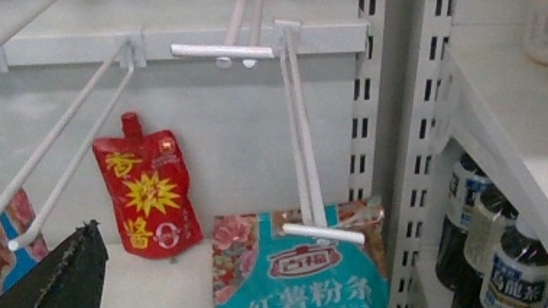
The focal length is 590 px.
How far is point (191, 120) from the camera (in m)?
0.62
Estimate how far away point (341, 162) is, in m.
0.68
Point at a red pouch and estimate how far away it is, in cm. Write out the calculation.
Position in the image: (145, 169)
Edges: (112, 196), (186, 172)
Size in the image = sqrt((186 - 112)**2 + (196 - 172)**2) = 78 px
Actual size ~ 8.7 cm
Distance = focal length * actual size / size in the image = 590 * 8.7 / 78 = 65.8 cm
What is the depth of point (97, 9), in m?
0.55
